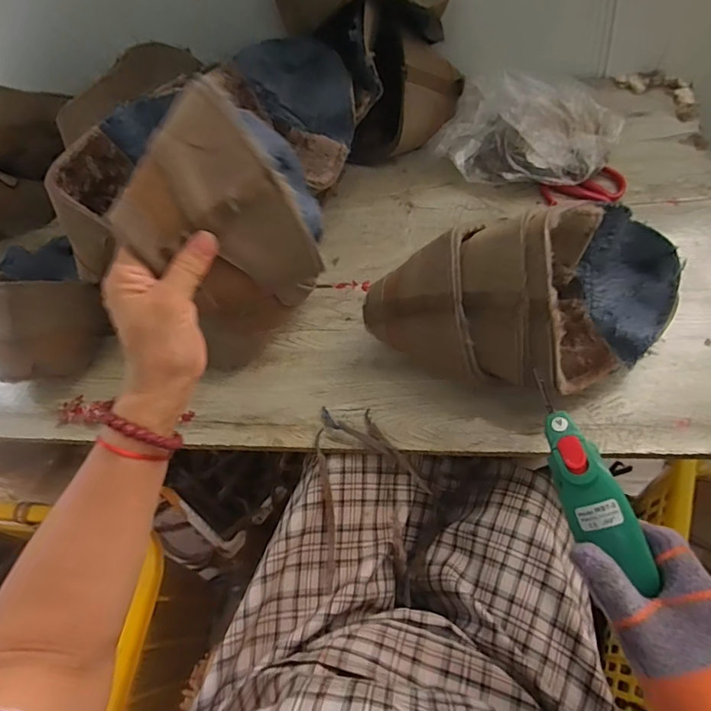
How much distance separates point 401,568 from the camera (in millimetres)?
532

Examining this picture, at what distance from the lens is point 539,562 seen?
0.484 meters

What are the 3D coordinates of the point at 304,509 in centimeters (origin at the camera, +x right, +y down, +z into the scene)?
(-5.2, 15.9, 49.3)

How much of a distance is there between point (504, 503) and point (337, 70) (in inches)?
22.72

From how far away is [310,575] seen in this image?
47.8 centimetres

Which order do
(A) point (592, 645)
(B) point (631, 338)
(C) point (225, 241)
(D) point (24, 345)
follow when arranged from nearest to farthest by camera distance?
(C) point (225, 241)
(A) point (592, 645)
(B) point (631, 338)
(D) point (24, 345)

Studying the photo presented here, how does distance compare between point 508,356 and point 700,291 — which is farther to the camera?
point 700,291

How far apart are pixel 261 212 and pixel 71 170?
304 millimetres

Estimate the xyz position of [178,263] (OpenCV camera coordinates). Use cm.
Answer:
(-11.9, -6.2, 32.1)

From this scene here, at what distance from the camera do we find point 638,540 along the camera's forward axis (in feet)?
1.008

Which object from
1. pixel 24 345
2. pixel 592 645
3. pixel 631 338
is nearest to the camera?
pixel 592 645

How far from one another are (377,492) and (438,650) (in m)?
0.158

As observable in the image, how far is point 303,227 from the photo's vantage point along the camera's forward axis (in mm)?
359

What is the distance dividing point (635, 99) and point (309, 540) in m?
0.800

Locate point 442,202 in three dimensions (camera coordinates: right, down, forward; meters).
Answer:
(0.124, -0.219, 0.684)

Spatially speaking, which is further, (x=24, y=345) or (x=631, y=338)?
(x=24, y=345)

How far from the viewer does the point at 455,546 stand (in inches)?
21.30

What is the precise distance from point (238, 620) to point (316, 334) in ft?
1.037

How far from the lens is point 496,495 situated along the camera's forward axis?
54.2 centimetres

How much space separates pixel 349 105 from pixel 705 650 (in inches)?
24.69

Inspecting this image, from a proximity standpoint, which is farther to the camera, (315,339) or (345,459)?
(315,339)

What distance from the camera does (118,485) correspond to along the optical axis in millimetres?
319

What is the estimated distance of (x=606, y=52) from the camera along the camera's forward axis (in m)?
0.749
